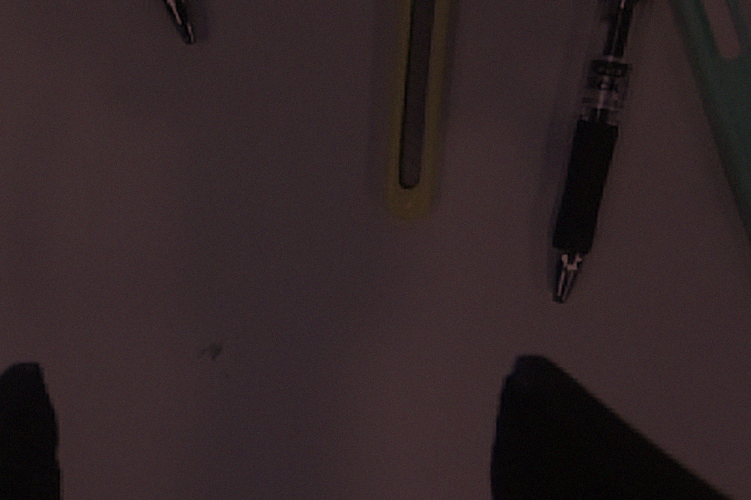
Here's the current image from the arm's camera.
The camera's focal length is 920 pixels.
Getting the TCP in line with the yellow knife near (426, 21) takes 49 millimetres to the right and 8 millimetres up.
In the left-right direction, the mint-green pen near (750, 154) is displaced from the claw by 138 millimetres to the right.
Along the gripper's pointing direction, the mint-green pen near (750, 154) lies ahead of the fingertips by 138 millimetres.
